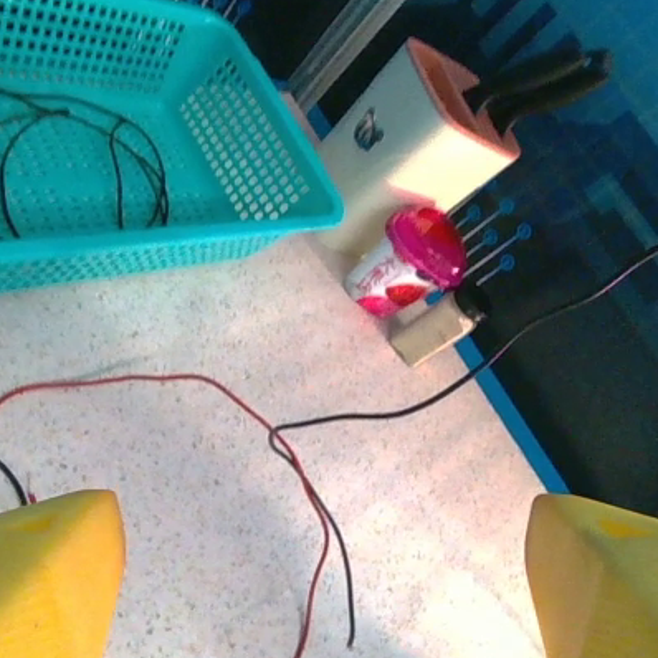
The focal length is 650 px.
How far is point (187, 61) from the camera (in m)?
0.64
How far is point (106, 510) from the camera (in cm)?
8.8
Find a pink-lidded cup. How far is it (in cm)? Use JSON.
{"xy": [419, 258], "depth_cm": 62.4}
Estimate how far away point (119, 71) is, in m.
0.61
